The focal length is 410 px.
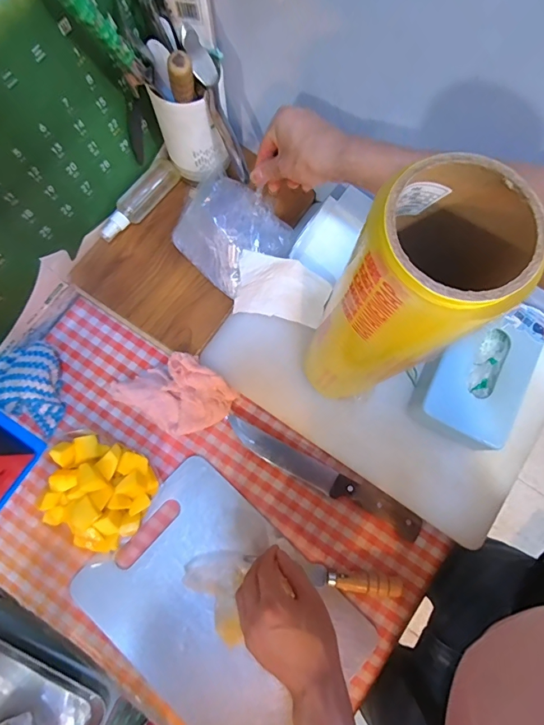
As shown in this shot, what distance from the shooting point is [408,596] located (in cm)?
52.8

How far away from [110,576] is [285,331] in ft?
1.296

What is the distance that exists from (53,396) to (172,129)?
0.377 metres

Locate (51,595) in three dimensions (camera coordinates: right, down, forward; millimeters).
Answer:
(-282, 298, 524)

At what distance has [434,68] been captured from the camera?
14.66 inches

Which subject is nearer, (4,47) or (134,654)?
(4,47)

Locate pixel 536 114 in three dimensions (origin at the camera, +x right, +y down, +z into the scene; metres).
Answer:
(0.225, -0.212, 0.349)

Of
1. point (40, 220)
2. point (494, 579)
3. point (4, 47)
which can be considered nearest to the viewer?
point (4, 47)

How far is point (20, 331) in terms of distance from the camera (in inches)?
22.22

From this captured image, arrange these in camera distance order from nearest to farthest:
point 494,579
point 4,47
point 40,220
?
point 4,47 → point 40,220 → point 494,579

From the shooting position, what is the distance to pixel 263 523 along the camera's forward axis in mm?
546

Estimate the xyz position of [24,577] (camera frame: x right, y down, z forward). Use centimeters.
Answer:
(-31.9, 27.7, 52.8)

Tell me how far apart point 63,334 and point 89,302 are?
0.195 ft

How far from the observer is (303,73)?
0.456 metres

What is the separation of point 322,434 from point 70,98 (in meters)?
0.498

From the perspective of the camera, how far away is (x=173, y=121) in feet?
1.610

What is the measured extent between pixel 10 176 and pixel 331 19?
0.363 m

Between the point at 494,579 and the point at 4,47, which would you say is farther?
the point at 494,579

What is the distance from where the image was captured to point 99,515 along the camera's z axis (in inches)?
19.91

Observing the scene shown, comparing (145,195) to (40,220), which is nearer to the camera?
(40,220)

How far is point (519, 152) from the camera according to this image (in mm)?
387

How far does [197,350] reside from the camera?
21.93 inches

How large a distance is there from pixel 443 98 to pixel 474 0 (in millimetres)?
81
